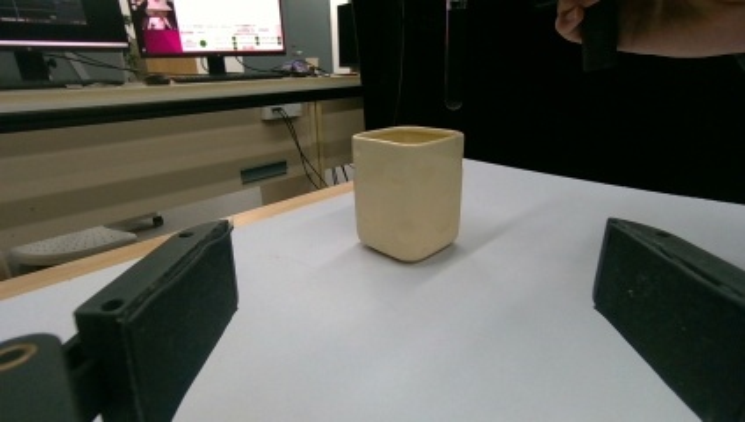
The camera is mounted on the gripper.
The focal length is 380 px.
**Looking at the picture, what's the actual width of the cup? Answer in a sentence.**
A grasp on the cup requires a jaw opening of about 0.098 m.

